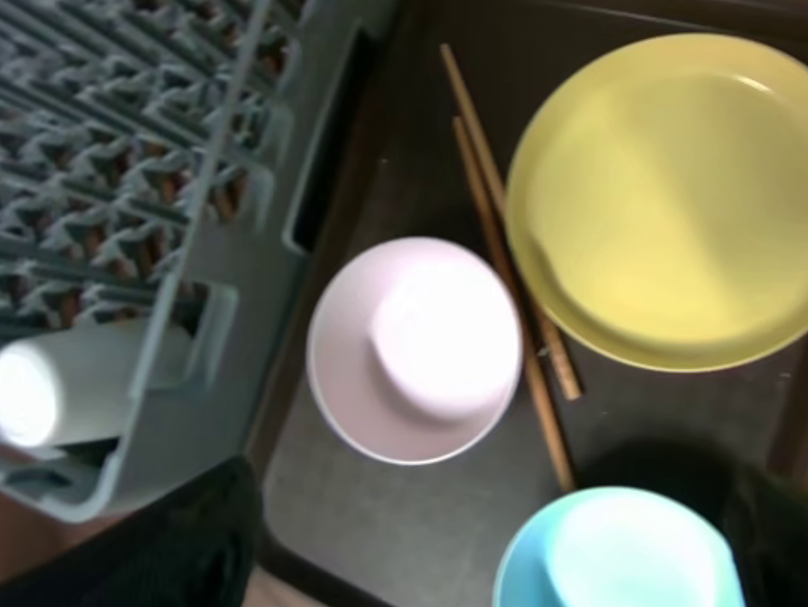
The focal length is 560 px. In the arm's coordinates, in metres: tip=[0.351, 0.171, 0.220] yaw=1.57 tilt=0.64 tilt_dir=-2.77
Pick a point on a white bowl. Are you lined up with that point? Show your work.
White bowl: pixel (414, 347)
Spot straight below the gripper: (592, 430)
Error right in the image ≈ -0.106 m
Error up in the image ≈ 0.047 m
Image right, in the arm's axes = (cos(yaw), sin(yaw)) = (cos(1.57), sin(1.57)) = (0.001, 1.000)
Image up, in the arm's axes = (-sin(yaw), cos(yaw)) = (-1.000, 0.001)
Move = error right * image right + error up * image up = -0.106 * (0.001, 1.000) + 0.047 * (-1.000, 0.001) = (-0.047, -0.106) m
Goal = tip + move = (0.351, 0.171) + (-0.047, -0.106) = (0.304, 0.065) m
Length of the move = sqrt((-0.047)^2 + (-0.106)^2) = 0.116 m
Lined up (within 0.02 m)? 0.116 >= 0.02, so no
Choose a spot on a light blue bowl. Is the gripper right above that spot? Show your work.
Light blue bowl: pixel (615, 551)
Spot straight below the gripper: (592, 430)
Error right in the image ≈ 0.011 m
Error up in the image ≈ -0.063 m
Image right, in the arm's axes = (cos(yaw), sin(yaw)) = (cos(1.57), sin(1.57)) = (0.001, 1.000)
Image up, in the arm's axes = (-sin(yaw), cos(yaw)) = (-1.000, 0.001)
Move = error right * image right + error up * image up = 0.011 * (0.001, 1.000) + (-0.063) * (-1.000, 0.001) = (0.063, 0.011) m
Goal = tip + move = (0.351, 0.171) + (0.063, 0.011) = (0.414, 0.182) m
Length of the move = sqrt(0.063^2 + 0.011^2) = 0.064 m
Lined up (within 0.02 m)? 0.064 >= 0.02, so no
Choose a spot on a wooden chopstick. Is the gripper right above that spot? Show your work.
Wooden chopstick: pixel (550, 334)
Spot straight below the gripper: (592, 430)
Error right in the image ≈ -0.022 m
Error up in the image ≈ 0.054 m
Image right, in the arm's axes = (cos(yaw), sin(yaw)) = (cos(1.57), sin(1.57)) = (0.001, 1.000)
Image up, in the arm's axes = (-sin(yaw), cos(yaw)) = (-1.000, 0.001)
Move = error right * image right + error up * image up = -0.022 * (0.001, 1.000) + 0.054 * (-1.000, 0.001) = (-0.054, -0.022) m
Goal = tip + move = (0.351, 0.171) + (-0.054, -0.022) = (0.297, 0.149) m
Length of the move = sqrt((-0.054)^2 + (-0.022)^2) = 0.058 m
Lined up (within 0.02 m)? 0.058 >= 0.02, so no
